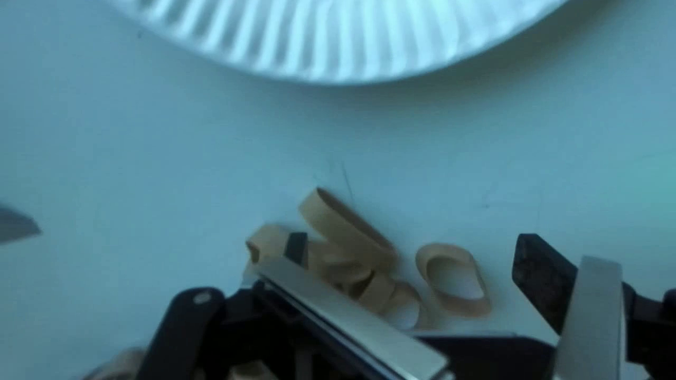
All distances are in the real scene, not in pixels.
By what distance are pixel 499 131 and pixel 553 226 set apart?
61 millimetres

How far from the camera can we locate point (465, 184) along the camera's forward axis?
0.181m

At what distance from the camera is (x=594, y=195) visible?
183 mm

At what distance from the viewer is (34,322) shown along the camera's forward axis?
23.4 cm

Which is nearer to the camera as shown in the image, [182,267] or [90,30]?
[90,30]

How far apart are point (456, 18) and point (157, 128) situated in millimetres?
129

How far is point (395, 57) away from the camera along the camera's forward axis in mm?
136

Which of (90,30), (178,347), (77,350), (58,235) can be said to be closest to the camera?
(178,347)

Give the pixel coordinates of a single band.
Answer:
(468,306)

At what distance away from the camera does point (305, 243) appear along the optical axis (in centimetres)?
14.1

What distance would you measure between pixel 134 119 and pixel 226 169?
0.142 feet

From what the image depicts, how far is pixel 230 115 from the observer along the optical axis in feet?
0.546

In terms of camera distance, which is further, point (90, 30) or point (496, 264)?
point (496, 264)

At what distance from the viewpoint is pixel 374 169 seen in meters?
0.178

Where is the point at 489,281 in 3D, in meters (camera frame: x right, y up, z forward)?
(0.081, -0.048, 0.209)

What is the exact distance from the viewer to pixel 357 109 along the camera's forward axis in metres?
0.165

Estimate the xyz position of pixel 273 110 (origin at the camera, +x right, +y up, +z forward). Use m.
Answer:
(-0.028, 0.035, 0.165)

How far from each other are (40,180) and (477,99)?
20.3 cm
